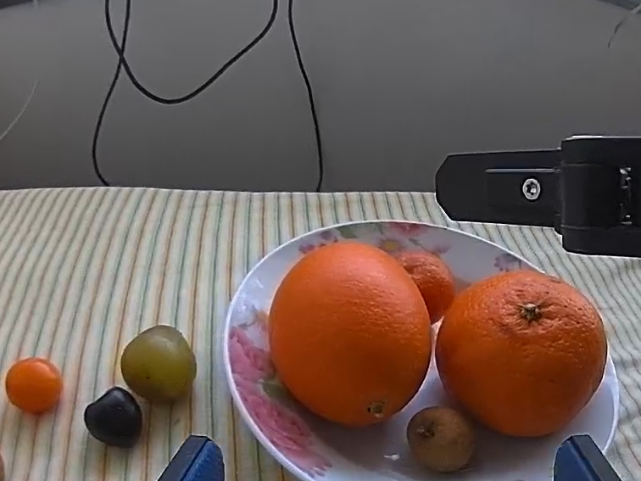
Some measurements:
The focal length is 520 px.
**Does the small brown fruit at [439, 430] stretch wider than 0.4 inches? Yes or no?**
Yes.

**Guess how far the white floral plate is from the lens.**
The camera is 7.3 inches from the white floral plate.

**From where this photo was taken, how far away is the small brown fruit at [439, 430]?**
I'd say 7.7 inches.

